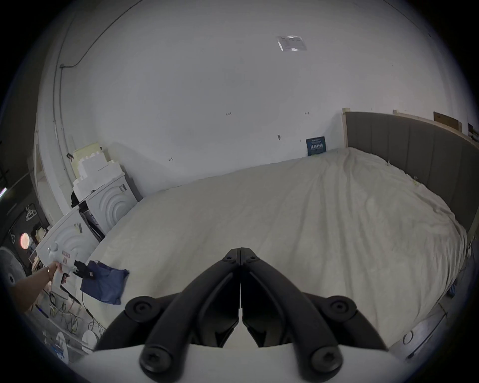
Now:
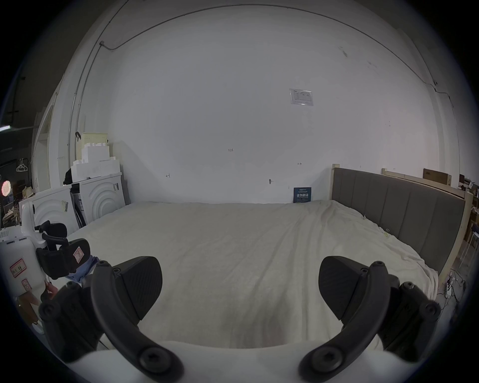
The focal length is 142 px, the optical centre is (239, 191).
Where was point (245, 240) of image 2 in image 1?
[267, 208]
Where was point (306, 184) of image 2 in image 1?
[318, 134]
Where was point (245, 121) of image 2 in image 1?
[236, 79]
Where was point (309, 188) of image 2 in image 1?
[322, 138]
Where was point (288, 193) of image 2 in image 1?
[301, 146]
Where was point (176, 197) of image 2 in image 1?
[185, 177]
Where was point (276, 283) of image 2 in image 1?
[312, 254]
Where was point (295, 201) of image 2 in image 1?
[310, 154]
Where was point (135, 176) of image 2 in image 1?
[139, 170]
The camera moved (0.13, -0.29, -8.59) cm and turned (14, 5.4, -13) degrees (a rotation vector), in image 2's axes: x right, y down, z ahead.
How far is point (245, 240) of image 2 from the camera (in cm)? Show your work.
Same point in image 1: (267, 208)
Lens distortion: small
Without the rotation = (267, 208) rotated by (-14, -5.4, 13) degrees = (246, 249)
Disparity in y = 249 − 240 = 9 px, too small to triangulate
Depth by eye ≈ 62.1 cm
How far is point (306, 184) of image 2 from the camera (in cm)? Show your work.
Same point in image 1: (318, 134)
Lens distortion: too large to triangulate
Depth by eye ≈ 121.7 cm
